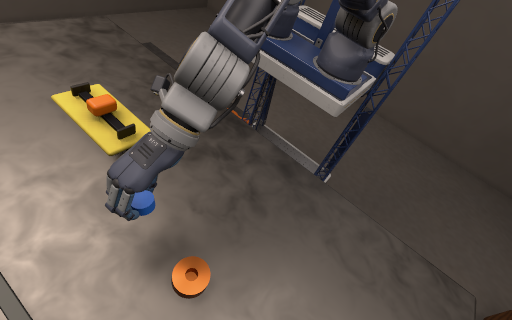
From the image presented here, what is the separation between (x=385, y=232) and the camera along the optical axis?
1.979 feet

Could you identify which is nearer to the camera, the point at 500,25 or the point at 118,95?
the point at 118,95

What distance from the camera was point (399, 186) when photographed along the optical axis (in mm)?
2021

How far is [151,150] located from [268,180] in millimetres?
328

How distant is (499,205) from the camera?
88.02 inches

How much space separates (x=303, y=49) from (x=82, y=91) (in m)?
0.629

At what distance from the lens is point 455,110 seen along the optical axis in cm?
231.4

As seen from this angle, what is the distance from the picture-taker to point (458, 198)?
213.5cm

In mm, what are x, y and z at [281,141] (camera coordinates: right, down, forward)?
(163, -118, 1689)

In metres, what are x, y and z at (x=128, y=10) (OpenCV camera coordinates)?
(-1.288, -1.511, 2.666)

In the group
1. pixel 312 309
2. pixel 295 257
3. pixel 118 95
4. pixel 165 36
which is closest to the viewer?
pixel 312 309

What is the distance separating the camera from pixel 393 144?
2.418 meters

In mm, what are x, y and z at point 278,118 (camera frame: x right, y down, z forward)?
(186, -342, 2176)

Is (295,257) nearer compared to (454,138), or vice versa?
(295,257)

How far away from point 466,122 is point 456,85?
342 millimetres

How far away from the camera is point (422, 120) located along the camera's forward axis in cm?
250.4

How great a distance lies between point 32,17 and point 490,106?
377.3 cm

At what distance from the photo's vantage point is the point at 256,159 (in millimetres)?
644

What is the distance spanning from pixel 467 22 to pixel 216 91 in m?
2.576

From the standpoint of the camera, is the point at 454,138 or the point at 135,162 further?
the point at 454,138

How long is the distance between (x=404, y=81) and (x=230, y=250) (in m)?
2.597

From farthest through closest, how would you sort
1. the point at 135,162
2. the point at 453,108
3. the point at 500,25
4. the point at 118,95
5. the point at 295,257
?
the point at 453,108 → the point at 500,25 → the point at 118,95 → the point at 295,257 → the point at 135,162

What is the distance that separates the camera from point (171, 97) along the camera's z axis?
1.025 feet
